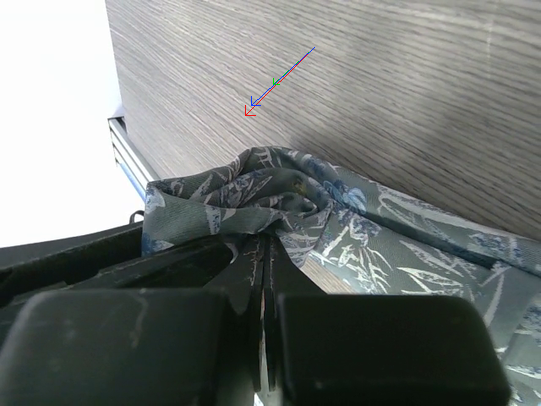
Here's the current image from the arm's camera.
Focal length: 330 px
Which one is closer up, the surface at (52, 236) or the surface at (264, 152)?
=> The surface at (264, 152).
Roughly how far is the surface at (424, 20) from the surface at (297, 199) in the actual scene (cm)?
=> About 8.1 centimeters.
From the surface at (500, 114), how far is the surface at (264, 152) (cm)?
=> About 9.7 centimeters.
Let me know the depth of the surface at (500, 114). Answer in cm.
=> About 9.4 centimeters.
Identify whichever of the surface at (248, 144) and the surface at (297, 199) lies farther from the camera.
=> The surface at (248, 144).
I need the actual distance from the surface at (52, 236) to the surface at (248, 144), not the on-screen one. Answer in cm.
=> About 52.6 centimeters.
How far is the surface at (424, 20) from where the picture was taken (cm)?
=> About 10.2 centimeters.
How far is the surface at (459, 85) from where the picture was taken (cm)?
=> About 10.0 centimeters.
